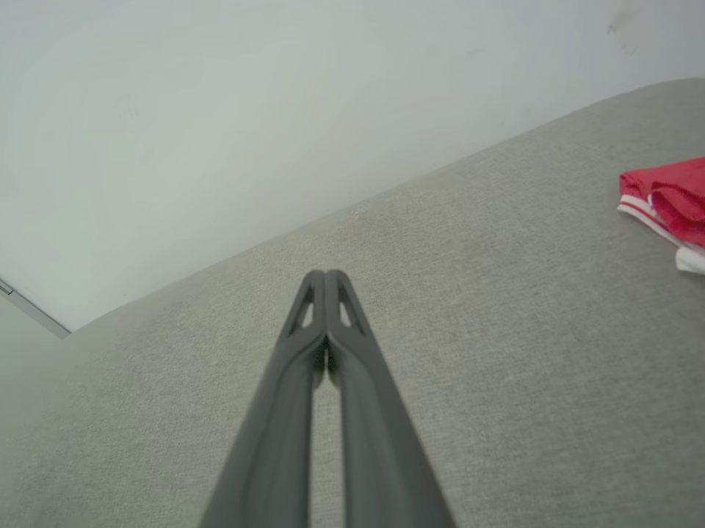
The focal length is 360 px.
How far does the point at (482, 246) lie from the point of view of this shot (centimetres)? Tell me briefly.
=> The z-distance from the camera to the point at (482, 246) is 30.3 centimetres.
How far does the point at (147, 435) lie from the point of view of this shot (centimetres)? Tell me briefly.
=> The z-distance from the camera to the point at (147, 435) is 30.5 centimetres.
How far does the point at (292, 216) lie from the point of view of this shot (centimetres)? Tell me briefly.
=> The z-distance from the camera to the point at (292, 216) is 72.0 centimetres.
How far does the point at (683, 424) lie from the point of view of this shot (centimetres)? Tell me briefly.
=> The z-distance from the camera to the point at (683, 424) is 17.1 centimetres.
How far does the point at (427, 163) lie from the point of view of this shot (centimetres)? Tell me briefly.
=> The z-distance from the camera to the point at (427, 163) is 65.1 centimetres.
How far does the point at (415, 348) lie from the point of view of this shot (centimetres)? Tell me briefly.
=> The z-distance from the camera to the point at (415, 348) is 25.5 centimetres.
